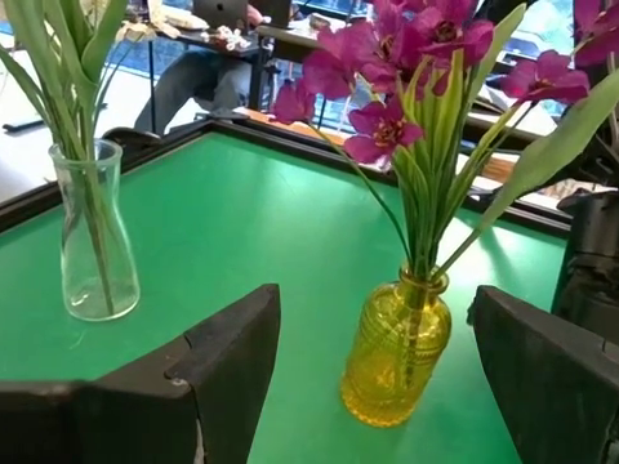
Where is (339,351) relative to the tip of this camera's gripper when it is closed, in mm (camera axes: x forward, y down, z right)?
(266, 87, 12)

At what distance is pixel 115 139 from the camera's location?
24.13 inches

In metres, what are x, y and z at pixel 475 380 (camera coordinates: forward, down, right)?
(0.371, 0.136, 0.151)

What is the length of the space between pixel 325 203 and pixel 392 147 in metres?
0.455

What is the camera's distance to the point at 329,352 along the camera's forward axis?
371 millimetres

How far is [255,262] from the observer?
1.521ft

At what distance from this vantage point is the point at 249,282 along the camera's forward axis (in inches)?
17.02

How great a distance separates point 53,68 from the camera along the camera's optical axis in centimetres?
24.9

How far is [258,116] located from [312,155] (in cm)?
18.4

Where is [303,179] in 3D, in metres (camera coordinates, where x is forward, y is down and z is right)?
(0.665, -0.082, -0.008)

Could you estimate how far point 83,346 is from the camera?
0.336m

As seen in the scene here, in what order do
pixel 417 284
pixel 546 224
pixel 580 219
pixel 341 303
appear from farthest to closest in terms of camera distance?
1. pixel 546 224
2. pixel 341 303
3. pixel 580 219
4. pixel 417 284

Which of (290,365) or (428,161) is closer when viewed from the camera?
(428,161)

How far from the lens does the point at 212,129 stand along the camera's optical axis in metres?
0.761

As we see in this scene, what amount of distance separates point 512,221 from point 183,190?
1.678ft

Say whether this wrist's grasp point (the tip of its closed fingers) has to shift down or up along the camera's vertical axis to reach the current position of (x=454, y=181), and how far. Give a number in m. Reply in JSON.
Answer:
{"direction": "up", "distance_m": 0.047}

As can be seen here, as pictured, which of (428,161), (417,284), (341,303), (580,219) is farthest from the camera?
(341,303)

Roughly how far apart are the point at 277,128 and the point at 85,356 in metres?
0.576

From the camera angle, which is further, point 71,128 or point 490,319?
point 71,128

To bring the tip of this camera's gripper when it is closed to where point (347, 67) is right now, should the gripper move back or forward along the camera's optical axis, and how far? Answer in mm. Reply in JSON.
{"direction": "forward", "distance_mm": 39}

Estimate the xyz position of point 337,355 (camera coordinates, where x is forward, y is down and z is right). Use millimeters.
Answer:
(370, 110, 25)

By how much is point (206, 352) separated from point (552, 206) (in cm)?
77.7

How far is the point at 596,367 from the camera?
6.3cm

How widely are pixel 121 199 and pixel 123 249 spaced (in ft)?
0.678

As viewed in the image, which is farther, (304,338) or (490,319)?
(304,338)

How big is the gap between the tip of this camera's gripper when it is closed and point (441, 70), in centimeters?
9.0

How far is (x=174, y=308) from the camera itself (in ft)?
1.264
